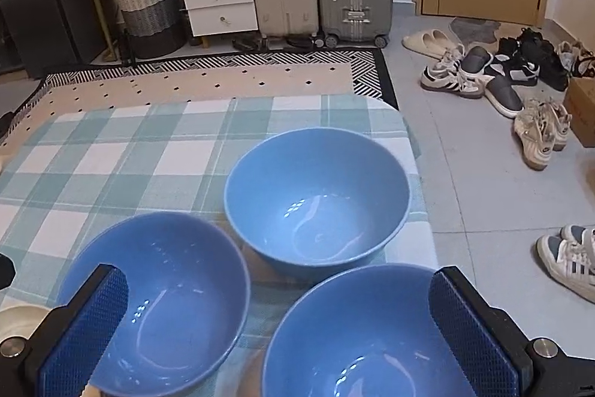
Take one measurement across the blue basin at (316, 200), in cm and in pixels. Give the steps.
Real size: about 18.5 cm
Edges: (252, 247), (384, 148)
Size in pixels = sqrt((384 - 252)^2 + (247 - 148)^2) = 165 px
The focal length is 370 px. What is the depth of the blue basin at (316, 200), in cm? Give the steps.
Distance from the camera = focal length * real size / size in pixels = 370 * 18.5 / 165 = 41.5 cm
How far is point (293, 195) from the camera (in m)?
0.45
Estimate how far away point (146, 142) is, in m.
0.62
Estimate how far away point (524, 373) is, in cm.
6.0
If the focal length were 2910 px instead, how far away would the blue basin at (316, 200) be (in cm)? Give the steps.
Distance from the camera = focal length * real size / size in pixels = 2910 * 18.5 / 165 = 326.3 cm
